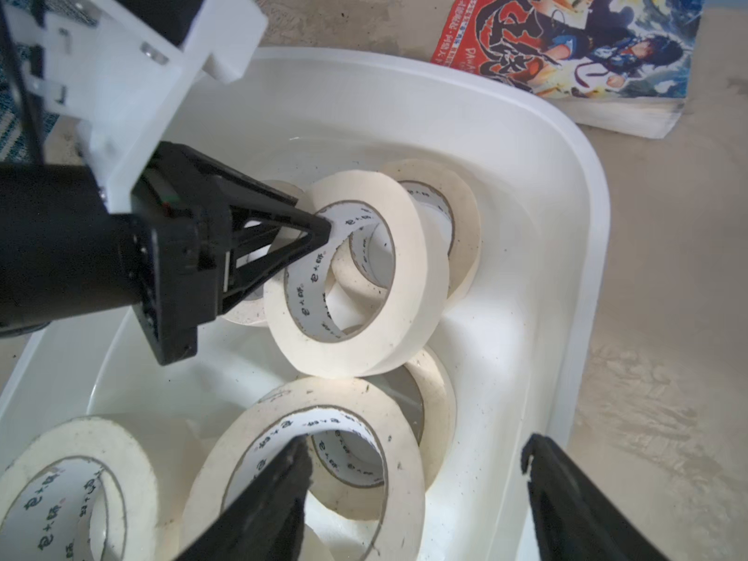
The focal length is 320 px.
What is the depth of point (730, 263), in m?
0.22
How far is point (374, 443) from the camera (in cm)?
16.9
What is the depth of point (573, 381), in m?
0.14
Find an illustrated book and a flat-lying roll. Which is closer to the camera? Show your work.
Illustrated book: at (572, 49), depth ≈ 26.5 cm
Flat-lying roll: at (315, 396), depth ≈ 17.8 cm
Comparison: 17.8 < 26.5
Answer: flat-lying roll
